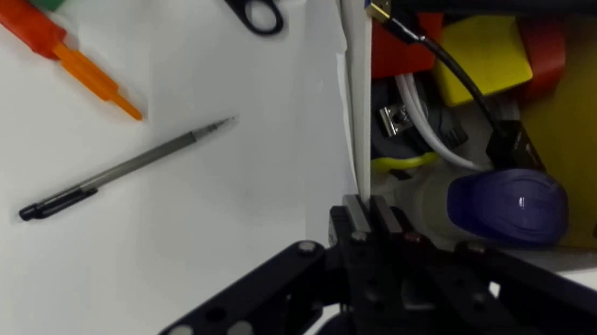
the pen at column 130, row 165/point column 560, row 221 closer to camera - Point column 560, row 221
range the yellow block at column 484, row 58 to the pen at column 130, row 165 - 24.1 cm
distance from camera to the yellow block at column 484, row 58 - 23.5 cm
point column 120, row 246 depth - 25.8 cm
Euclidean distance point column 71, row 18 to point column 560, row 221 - 32.0 cm
